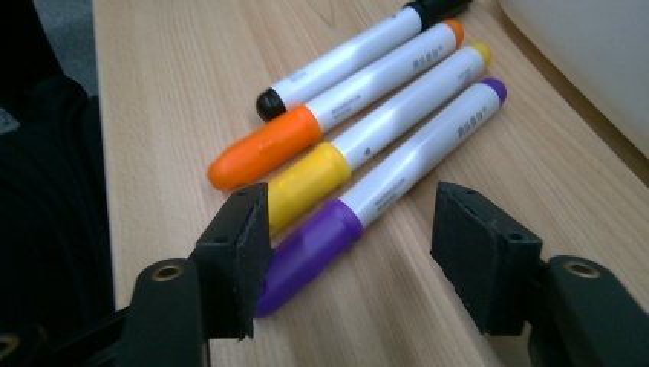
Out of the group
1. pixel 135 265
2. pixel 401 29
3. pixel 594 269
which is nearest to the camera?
pixel 594 269

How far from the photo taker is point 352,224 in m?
0.11

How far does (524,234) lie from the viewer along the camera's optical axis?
0.07 meters

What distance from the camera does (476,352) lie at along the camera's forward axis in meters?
0.10

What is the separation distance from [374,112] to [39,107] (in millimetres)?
253

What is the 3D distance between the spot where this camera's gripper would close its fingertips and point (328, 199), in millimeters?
18

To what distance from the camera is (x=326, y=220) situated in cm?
11.2

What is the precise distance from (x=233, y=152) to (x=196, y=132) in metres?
0.04

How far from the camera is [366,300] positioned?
11.4 cm

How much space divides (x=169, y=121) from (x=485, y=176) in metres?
0.14

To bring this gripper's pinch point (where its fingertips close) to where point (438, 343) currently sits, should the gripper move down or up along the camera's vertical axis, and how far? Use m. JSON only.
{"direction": "down", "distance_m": 0.045}

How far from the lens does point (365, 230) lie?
0.411 ft

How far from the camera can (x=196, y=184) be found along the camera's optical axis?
13.8 centimetres

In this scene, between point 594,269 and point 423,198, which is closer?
point 594,269

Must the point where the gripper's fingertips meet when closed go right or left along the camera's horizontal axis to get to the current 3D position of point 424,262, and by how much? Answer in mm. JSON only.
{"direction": "right", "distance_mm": 27}

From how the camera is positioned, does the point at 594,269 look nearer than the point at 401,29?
Yes

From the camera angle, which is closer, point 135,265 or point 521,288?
point 521,288

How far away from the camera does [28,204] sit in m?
0.19

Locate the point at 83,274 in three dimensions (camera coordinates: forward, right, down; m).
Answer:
(0.174, -0.127, 0.048)

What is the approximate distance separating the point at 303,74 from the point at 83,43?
135.1 centimetres

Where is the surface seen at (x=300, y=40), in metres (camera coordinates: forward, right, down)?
(0.176, -0.012, -0.076)

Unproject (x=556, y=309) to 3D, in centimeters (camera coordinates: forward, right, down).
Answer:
(5.8, 4.1, 2.2)

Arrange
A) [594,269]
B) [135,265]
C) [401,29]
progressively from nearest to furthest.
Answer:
[594,269] → [135,265] → [401,29]

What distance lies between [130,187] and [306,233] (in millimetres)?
82

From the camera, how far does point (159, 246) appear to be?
126mm

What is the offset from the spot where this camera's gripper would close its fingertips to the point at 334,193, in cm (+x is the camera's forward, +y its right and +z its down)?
(1.8, -0.5, -0.3)

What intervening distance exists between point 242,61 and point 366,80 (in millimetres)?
69
